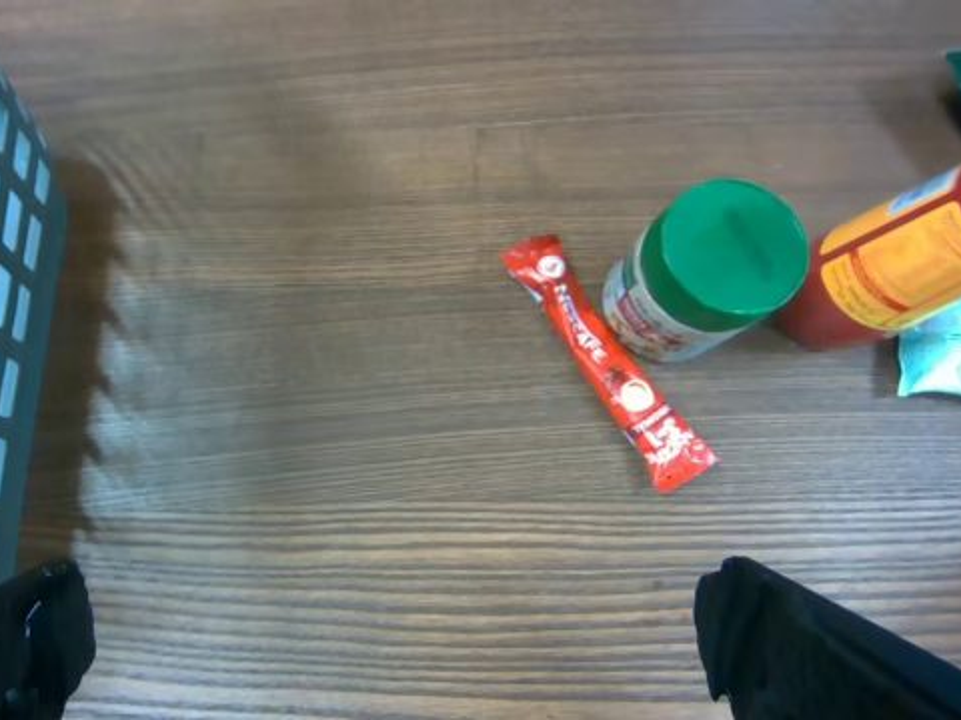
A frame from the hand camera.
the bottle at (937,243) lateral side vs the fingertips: Right
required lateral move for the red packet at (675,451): Right
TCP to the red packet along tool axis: 20.7 cm
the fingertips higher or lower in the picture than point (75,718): Higher
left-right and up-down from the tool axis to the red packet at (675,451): Right: 13.9 cm, then down: 11.4 cm
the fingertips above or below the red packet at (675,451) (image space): Below
